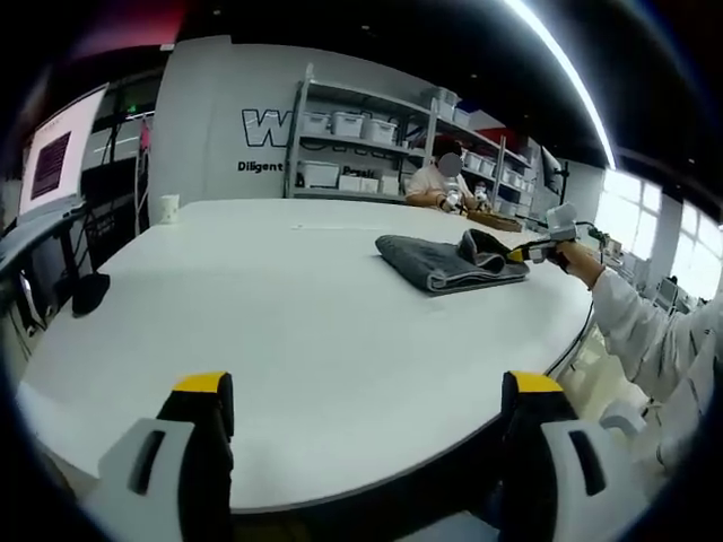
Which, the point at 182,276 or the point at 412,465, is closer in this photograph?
the point at 412,465

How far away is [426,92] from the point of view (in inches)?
98.33

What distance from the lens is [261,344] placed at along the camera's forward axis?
207 millimetres

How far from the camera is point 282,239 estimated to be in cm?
50.7

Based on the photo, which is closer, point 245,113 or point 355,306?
point 355,306

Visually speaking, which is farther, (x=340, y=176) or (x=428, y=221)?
(x=340, y=176)

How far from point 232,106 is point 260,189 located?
1100 millimetres

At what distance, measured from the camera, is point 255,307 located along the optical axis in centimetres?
26.0

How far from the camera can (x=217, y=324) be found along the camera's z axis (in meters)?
0.218

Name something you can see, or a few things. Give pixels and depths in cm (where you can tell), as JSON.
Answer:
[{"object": "monitor", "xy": [51, 158]}, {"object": "dark grey towel", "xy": [446, 265], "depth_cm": 38.5}, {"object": "white table", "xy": [282, 328], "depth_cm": 23.7}, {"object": "person", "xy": [435, 181], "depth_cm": 162.4}, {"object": "white cup", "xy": [170, 209], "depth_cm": 51.8}]

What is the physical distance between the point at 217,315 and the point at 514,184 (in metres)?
4.418

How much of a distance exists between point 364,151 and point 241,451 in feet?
10.511

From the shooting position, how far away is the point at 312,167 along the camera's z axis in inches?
89.91

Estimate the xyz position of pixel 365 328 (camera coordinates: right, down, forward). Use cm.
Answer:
(-0.1, 6.3, 26.0)

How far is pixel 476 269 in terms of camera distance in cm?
40.8

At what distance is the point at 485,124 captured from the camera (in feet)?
11.391

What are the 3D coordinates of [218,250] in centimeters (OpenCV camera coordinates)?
(-29.4, -4.2, 40.8)

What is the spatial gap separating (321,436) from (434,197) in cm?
164.0
